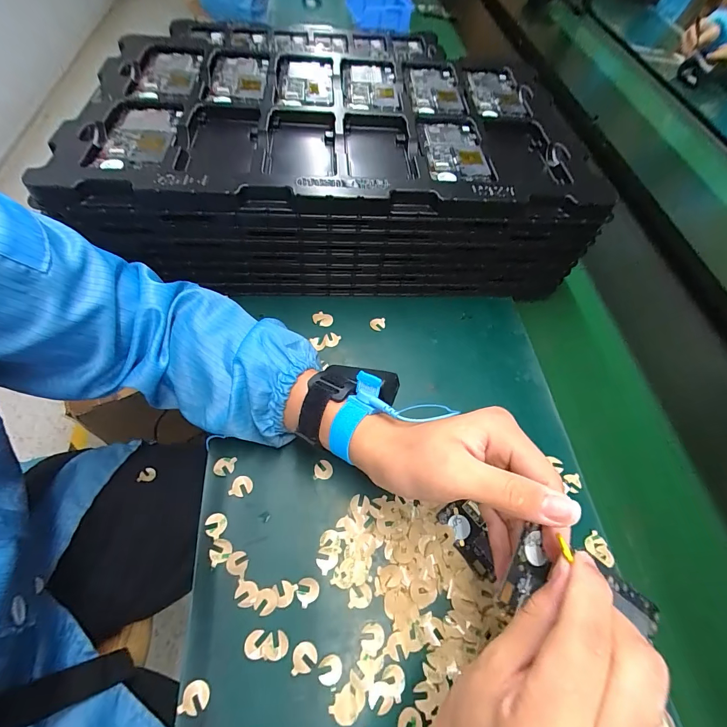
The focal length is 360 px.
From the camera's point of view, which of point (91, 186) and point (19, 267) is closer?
point (19, 267)

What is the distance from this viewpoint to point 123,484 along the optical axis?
0.441m

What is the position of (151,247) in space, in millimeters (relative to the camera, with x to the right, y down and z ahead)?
(-203, -111, 345)

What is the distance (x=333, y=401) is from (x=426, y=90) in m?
0.378

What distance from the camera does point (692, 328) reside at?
2.394ft

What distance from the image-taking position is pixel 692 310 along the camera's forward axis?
0.717m

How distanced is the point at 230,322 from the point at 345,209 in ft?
0.485

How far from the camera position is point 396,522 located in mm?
314

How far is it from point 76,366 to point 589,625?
1.195 feet

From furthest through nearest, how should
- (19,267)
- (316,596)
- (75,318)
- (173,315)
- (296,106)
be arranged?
(296,106) > (173,315) > (316,596) > (75,318) > (19,267)

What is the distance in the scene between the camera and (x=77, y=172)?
0.975 feet

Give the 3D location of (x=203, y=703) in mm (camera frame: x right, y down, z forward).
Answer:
(-109, 231, 245)

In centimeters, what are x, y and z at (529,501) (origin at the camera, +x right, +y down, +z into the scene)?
(9.1, 7.5, 19.6)

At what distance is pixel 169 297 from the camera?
306 mm

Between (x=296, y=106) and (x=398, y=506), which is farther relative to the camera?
(x=296, y=106)

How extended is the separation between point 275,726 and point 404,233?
407mm

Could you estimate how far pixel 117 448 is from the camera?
0.473 meters

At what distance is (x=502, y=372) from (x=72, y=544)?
502 millimetres

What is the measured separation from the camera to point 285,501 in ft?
1.045

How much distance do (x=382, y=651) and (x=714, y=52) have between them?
1227 millimetres

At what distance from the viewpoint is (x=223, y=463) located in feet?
1.069

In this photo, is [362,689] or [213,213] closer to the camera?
[362,689]

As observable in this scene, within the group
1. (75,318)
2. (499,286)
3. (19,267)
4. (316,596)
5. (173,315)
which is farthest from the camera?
(499,286)
